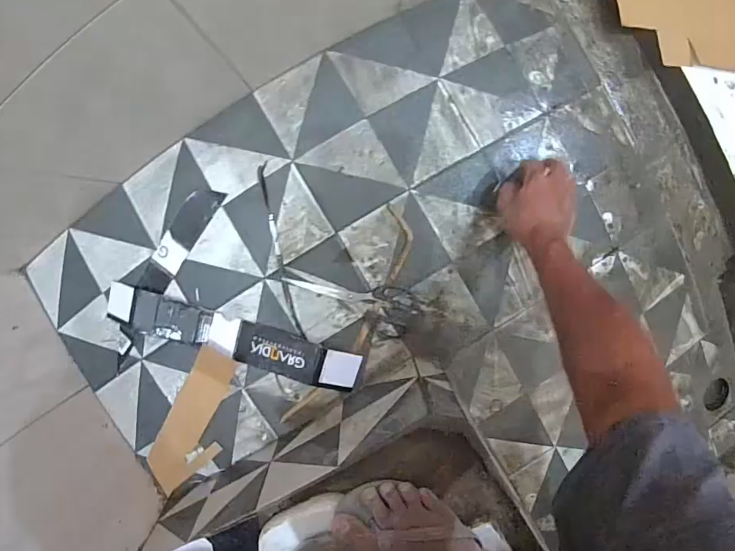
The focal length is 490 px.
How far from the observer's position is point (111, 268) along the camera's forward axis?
0.696 meters

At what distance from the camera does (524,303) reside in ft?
2.343

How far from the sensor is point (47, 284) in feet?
2.286

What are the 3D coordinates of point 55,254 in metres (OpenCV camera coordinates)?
(-0.526, -0.038, 0.689)

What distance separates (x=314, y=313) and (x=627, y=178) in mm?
552

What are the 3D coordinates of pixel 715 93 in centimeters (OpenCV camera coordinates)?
(56.6, -31.1, 60.5)

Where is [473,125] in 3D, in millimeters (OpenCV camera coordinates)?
(156, -226, 690)

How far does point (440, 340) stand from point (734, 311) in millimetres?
582

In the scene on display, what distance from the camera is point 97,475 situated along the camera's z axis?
0.612 meters

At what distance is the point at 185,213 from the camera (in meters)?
0.689

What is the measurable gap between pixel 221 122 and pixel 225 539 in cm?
58.1

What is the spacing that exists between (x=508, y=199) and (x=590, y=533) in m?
0.433

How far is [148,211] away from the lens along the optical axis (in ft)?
2.258

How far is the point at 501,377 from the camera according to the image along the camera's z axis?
736 mm

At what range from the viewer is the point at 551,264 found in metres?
0.467

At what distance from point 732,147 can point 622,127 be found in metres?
0.205

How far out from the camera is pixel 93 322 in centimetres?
70.3

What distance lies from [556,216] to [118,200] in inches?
24.98
